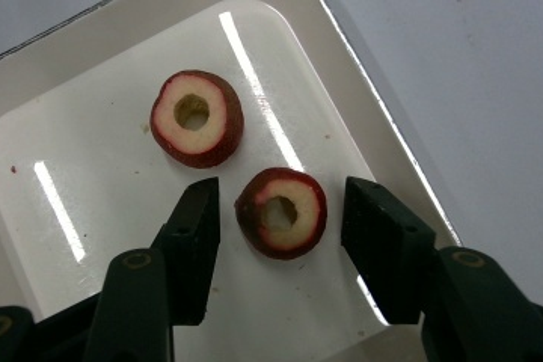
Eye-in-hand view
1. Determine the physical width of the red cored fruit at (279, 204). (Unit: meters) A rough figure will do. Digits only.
0.03
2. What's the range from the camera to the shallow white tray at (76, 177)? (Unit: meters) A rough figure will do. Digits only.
0.12
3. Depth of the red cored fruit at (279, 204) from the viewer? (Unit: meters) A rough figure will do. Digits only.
0.10
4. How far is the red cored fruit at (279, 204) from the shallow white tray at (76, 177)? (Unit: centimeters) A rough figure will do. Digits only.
8
